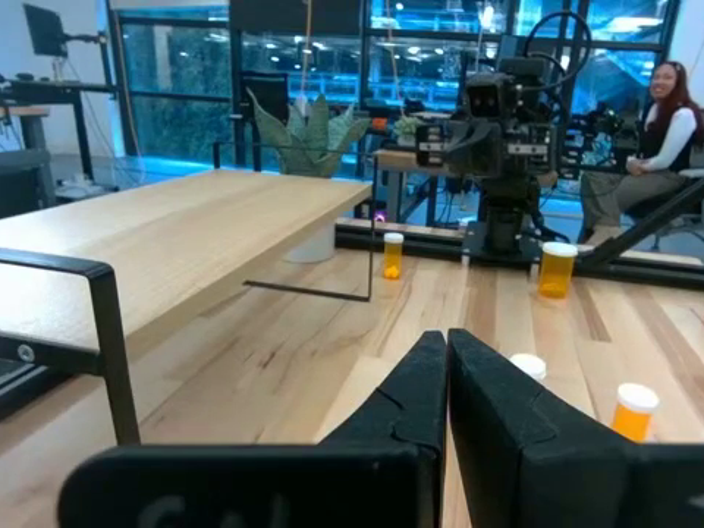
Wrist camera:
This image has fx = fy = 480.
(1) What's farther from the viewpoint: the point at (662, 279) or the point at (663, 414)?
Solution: the point at (662, 279)
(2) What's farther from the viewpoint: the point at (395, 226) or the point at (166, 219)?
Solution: the point at (395, 226)
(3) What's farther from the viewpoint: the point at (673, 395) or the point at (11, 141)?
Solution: the point at (11, 141)
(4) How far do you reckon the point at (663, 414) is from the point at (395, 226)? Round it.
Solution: 0.61 metres
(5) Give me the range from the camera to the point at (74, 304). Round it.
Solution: 0.23 metres
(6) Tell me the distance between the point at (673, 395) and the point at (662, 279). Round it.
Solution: 0.33 metres
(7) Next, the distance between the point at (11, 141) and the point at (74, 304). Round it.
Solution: 4.34 metres
